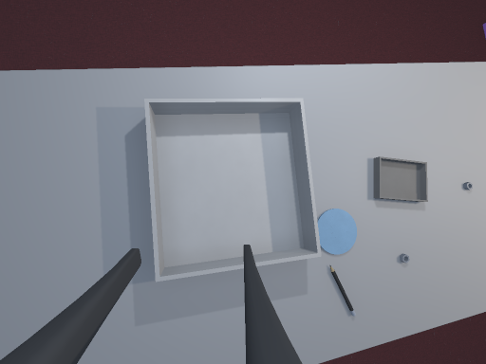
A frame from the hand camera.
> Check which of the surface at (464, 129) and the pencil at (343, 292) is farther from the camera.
the surface at (464, 129)
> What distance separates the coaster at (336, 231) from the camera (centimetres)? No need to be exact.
47 centimetres
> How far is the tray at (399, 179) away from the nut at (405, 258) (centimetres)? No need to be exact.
17 centimetres
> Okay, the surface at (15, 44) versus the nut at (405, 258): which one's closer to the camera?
the nut at (405, 258)
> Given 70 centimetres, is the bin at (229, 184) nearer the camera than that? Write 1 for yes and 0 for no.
1
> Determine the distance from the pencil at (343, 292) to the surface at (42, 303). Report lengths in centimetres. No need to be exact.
52 centimetres
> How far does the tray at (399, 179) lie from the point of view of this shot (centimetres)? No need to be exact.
51 centimetres
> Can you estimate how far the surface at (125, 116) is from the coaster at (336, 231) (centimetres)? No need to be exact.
45 centimetres
